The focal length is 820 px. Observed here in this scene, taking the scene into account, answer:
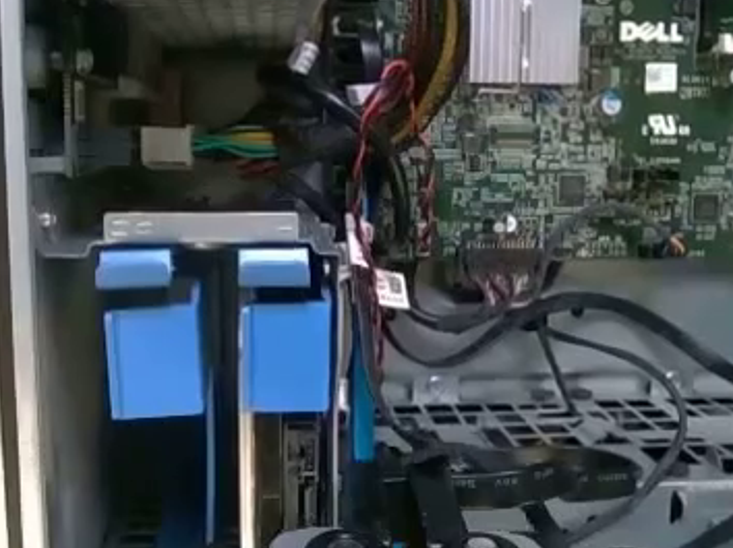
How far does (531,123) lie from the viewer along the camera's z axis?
13.00 inches

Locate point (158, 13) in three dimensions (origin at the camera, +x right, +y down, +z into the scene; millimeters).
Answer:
(-56, -70, 215)

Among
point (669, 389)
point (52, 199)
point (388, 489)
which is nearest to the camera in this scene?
point (388, 489)

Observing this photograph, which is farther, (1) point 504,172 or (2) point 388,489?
(1) point 504,172

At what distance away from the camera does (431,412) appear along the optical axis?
34.2 centimetres

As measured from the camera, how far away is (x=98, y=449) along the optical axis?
260 mm

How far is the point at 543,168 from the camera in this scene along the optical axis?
0.335m

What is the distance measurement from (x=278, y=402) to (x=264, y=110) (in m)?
0.140

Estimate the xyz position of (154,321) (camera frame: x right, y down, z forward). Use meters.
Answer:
(-0.049, 0.011, 0.188)

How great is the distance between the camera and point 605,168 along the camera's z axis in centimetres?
33.9

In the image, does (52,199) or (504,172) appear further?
(504,172)

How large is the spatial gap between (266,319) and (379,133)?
0.302 ft

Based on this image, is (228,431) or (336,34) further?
(336,34)

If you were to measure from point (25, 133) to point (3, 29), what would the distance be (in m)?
0.021

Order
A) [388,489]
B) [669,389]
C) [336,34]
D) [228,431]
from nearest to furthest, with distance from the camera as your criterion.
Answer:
[388,489], [228,431], [336,34], [669,389]

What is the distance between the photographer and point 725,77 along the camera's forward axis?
338 millimetres

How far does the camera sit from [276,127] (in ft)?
0.867

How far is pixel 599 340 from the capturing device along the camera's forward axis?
1.197 feet

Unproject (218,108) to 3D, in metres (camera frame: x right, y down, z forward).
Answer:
(-0.057, -0.064, 0.312)

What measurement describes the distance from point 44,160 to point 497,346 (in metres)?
0.224

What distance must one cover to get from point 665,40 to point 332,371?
0.726ft

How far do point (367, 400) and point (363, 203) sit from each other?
66 millimetres

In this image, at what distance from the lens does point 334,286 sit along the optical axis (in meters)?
0.196
